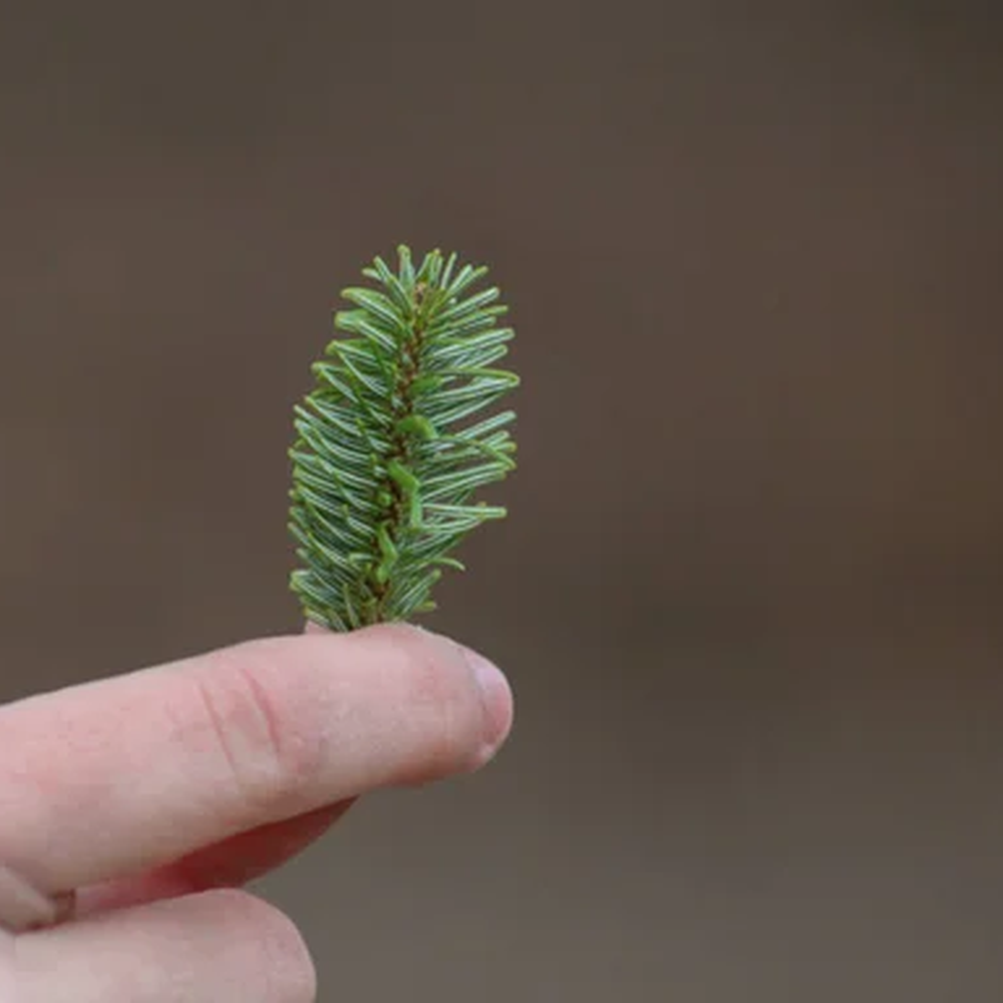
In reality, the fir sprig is 26 millimeters wide.
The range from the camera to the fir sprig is 201 millimeters.
